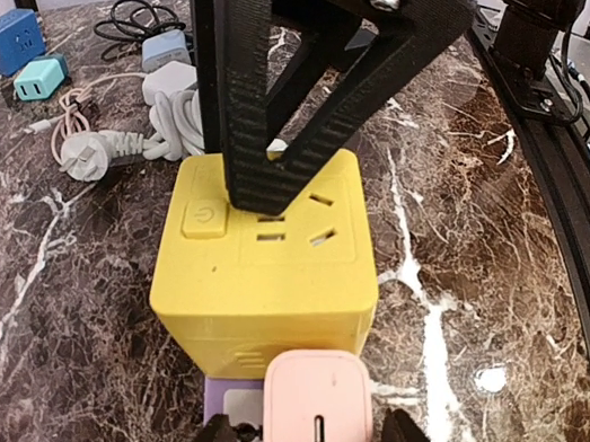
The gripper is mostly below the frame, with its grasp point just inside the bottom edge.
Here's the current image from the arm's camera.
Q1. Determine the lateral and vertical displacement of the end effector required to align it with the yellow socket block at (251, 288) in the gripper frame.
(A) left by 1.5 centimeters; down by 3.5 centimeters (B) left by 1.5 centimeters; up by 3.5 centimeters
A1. B

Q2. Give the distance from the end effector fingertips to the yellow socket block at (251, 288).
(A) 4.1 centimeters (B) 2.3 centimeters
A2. A

